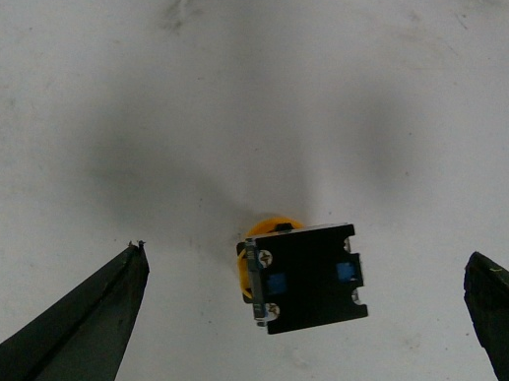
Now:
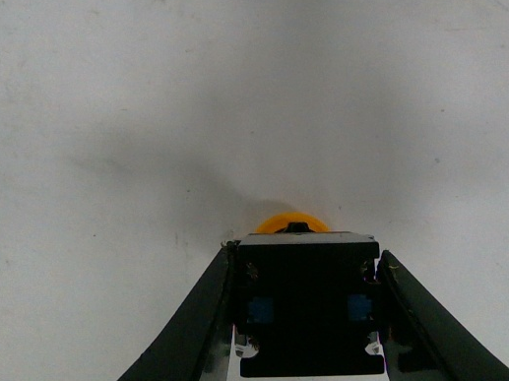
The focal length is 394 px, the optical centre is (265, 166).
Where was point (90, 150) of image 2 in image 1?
[111, 163]
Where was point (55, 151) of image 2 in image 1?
[78, 163]
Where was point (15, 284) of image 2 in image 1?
[38, 285]
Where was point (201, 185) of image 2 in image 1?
[212, 194]
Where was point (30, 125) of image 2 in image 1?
[54, 140]
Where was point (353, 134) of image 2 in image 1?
[340, 152]
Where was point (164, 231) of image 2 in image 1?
[179, 235]
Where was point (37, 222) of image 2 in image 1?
[61, 229]
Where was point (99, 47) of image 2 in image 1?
[120, 72]
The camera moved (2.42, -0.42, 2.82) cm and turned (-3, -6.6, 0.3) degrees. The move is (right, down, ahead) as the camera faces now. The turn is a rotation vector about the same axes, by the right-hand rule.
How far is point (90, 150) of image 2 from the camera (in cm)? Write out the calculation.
In image 1: (111, 163)
Lens distortion: small
Corrected for the turn = (111, 163) rotated by (3, 6.6, -0.3) degrees = (161, 143)
Shift in x = 161 − 90 = 71 px
Pixels from centre = 161 − 265 = -104 px
Depth = (focal length × move right − pixels from centre × move ahead) ÷ shift = (394 × 2.42 − (-104) × 2.82) ÷ 71 = (953.48 − (-293.28)) ÷ 71 = 1246.76 ÷ 71 = 17.6 cm
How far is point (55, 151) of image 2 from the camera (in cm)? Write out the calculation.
In image 1: (78, 163)
Lens distortion: small
Corrected for the turn = (78, 163) rotated by (3, 6.6, -0.3) degrees = (131, 144)
Shift in x = 131 − 55 = 76 px
Pixels from centre = 131 − 265 = -134 px
Depth = (focal length × move right − pixels from centre × move ahead) ÷ shift = (394 × 2.42 − (-134) × 2.82) ÷ 76 = (953.48 − (-377.88)) ÷ 76 = 1331.36 ÷ 76 = 17.5 cm
